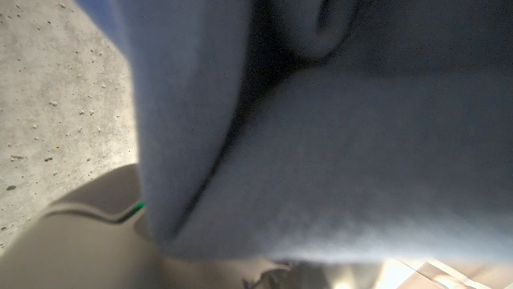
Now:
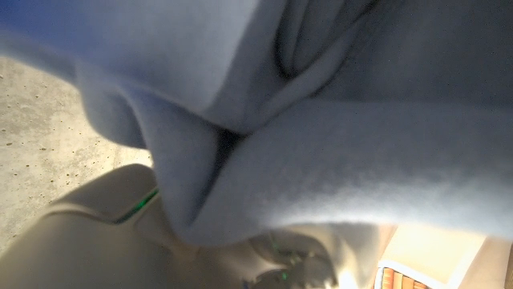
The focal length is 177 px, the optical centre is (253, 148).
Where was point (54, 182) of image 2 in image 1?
[79, 55]
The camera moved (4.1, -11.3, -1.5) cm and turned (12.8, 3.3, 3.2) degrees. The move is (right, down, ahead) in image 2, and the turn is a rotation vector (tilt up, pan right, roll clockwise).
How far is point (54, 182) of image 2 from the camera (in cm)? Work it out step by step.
Match in image 1: (79, 55)
Lens distortion: small, but non-square pixels can throw off triangulation
Depth by eye ≈ 31.1 cm
